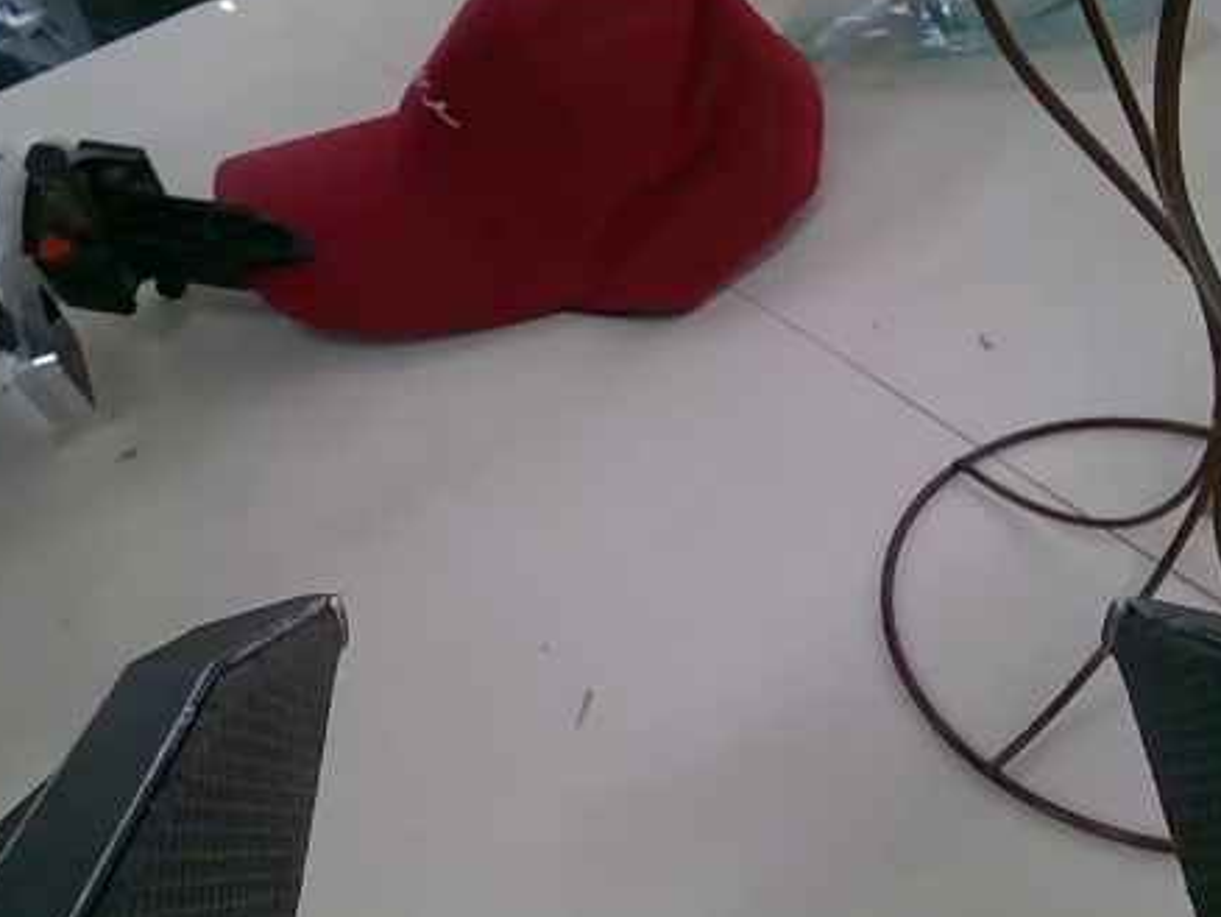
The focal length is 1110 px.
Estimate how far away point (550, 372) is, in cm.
43.6
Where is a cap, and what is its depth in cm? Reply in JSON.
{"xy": [603, 140], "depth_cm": 42.6}
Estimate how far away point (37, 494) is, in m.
0.422
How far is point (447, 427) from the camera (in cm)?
42.1
